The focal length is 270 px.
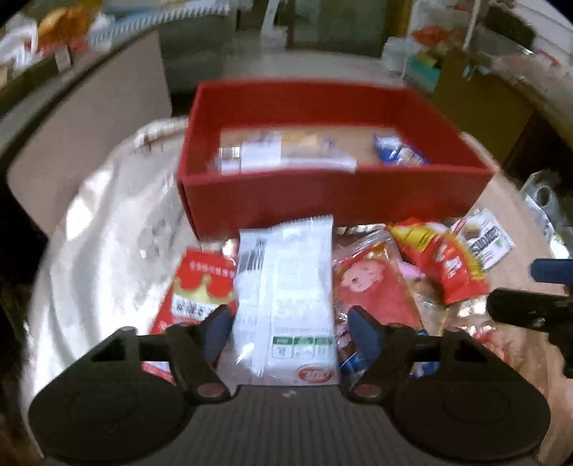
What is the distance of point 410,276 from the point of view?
0.18 m

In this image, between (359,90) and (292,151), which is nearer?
(292,151)

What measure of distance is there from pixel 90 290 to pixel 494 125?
0.90m

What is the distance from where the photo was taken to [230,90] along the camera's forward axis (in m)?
0.27

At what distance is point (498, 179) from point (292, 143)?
351mm

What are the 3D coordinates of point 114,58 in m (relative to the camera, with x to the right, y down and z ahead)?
(-0.288, -0.314, 0.283)

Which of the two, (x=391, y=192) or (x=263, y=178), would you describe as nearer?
(x=263, y=178)

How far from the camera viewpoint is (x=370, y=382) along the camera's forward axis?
0.06 meters

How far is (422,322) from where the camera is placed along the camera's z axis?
0.15m

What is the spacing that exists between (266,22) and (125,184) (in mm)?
2182

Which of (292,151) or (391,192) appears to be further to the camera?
(391,192)

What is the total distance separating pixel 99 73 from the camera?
0.832 feet

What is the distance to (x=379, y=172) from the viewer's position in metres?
0.18

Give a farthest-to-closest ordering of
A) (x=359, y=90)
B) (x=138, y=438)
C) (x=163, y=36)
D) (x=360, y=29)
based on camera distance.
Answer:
1. (x=360, y=29)
2. (x=163, y=36)
3. (x=359, y=90)
4. (x=138, y=438)

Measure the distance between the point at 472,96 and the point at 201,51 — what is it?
0.83m

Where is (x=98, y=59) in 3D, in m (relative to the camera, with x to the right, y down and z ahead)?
(-0.280, -0.279, 0.239)

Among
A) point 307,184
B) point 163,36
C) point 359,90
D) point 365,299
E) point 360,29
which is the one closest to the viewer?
point 365,299

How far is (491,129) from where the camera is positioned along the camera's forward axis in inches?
21.10

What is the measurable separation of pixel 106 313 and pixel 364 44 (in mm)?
2024

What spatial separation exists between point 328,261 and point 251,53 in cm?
174.5

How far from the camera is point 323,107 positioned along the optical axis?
0.31 m

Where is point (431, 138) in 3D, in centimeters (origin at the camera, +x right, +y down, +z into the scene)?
(18.1, -14.1, 28.3)

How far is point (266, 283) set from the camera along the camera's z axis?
0.521 ft
